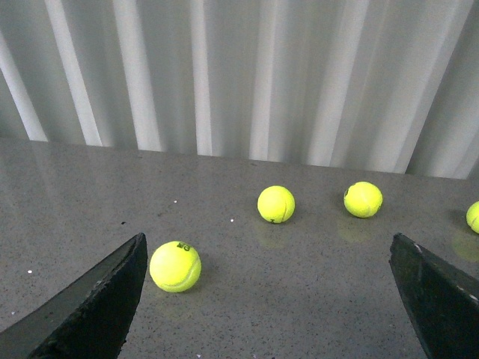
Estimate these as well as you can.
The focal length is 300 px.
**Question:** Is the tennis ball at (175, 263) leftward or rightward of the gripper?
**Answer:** Left

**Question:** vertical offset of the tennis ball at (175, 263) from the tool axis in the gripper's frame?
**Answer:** 21.1 centimetres down

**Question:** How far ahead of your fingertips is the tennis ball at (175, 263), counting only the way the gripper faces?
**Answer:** 20.3 centimetres

